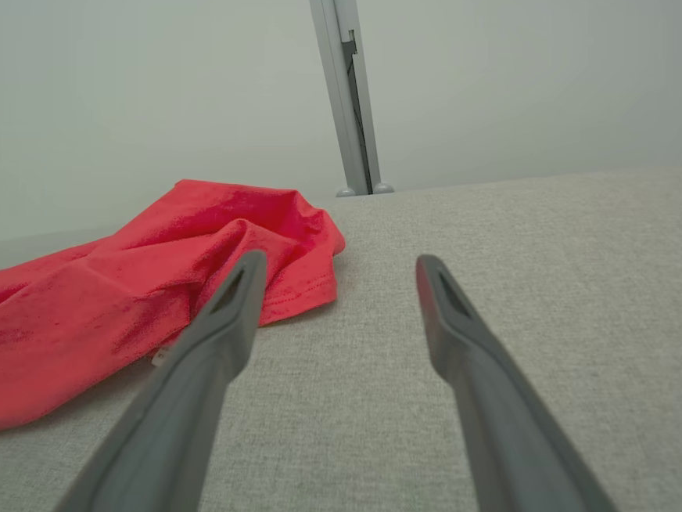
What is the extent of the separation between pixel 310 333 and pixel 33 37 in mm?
781

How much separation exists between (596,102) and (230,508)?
0.680 meters

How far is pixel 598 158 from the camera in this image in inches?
23.88

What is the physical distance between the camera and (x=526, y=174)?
0.644 meters

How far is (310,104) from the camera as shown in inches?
24.96

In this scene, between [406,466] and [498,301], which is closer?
[406,466]

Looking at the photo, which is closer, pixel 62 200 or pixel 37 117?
pixel 37 117

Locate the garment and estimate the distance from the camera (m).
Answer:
(82,309), 0.219 m

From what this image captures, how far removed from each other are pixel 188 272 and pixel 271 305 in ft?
0.180

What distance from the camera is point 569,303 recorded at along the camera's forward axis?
0.732 ft

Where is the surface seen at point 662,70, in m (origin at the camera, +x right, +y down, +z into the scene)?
(0.462, -0.266, 0.519)

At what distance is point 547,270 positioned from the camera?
25.0cm

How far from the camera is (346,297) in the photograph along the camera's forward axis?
26.1 cm

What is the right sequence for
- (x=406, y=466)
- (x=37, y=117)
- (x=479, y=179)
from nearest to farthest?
(x=406, y=466) < (x=479, y=179) < (x=37, y=117)

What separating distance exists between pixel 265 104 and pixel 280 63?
73 millimetres

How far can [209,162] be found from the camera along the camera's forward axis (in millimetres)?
725

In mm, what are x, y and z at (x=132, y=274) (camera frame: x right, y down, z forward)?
(-127, 11, 234)

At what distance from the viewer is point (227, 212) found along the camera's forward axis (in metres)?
0.282
